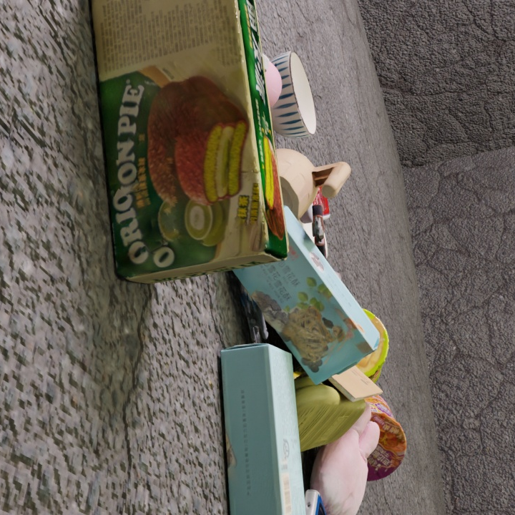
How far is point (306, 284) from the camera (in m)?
0.649
